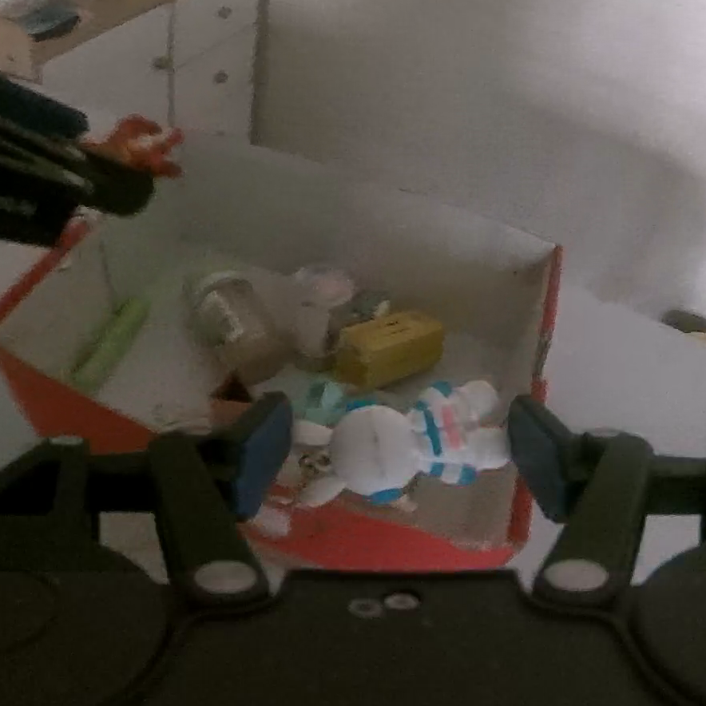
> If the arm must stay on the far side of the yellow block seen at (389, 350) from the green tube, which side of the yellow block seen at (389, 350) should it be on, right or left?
right
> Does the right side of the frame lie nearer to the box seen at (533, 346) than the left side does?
yes
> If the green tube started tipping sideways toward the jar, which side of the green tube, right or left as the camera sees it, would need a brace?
right
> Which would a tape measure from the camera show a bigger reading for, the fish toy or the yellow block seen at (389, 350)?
the yellow block
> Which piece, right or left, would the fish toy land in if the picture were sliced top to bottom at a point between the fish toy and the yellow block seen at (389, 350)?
left
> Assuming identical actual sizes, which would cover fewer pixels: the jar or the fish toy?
the jar
